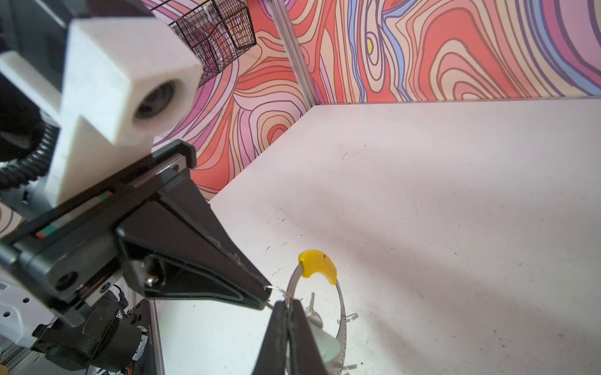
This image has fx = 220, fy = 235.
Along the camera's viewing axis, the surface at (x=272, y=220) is 46.3 cm out.
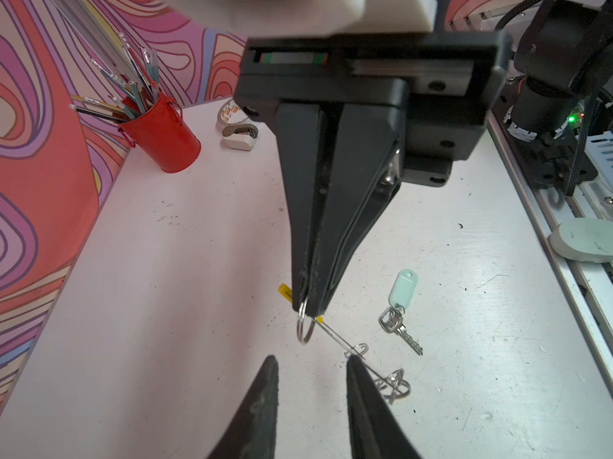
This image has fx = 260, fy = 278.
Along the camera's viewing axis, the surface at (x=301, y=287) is 10.7 cm out.
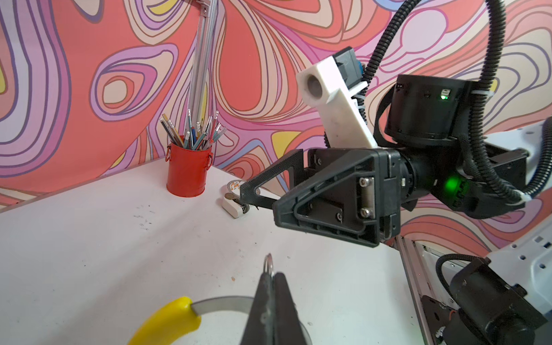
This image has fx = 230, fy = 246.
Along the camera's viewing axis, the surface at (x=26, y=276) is 30.3 cm out.
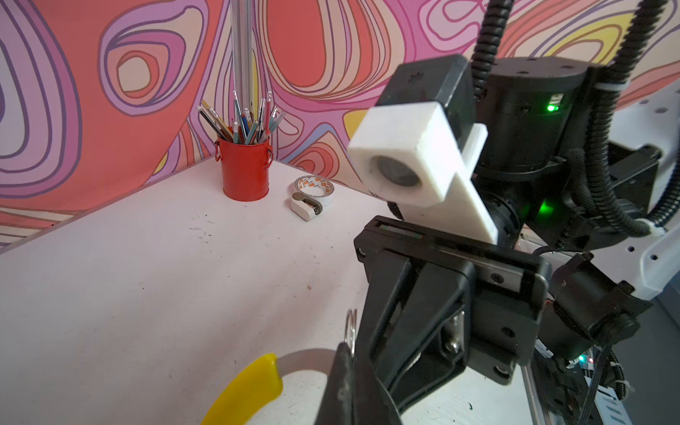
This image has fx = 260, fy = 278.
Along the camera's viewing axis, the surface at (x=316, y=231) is 50.1 cm out.
